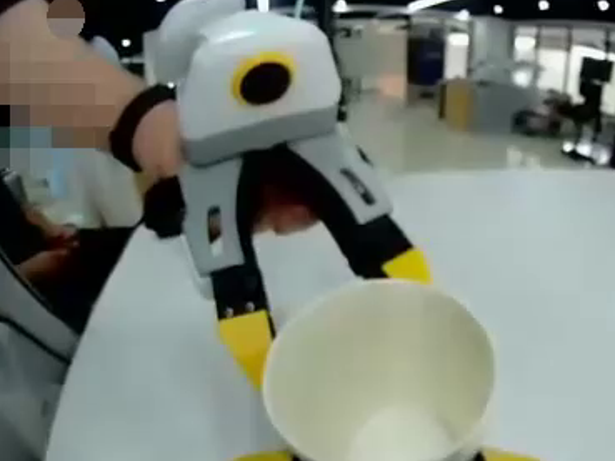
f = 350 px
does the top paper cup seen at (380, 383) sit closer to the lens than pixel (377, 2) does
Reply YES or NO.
YES
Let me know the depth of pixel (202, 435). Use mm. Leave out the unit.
221
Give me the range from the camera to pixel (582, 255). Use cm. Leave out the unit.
36.4
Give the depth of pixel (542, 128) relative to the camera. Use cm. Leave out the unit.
408.5
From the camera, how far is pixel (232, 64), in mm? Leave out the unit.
135
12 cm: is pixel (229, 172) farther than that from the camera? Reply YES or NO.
YES
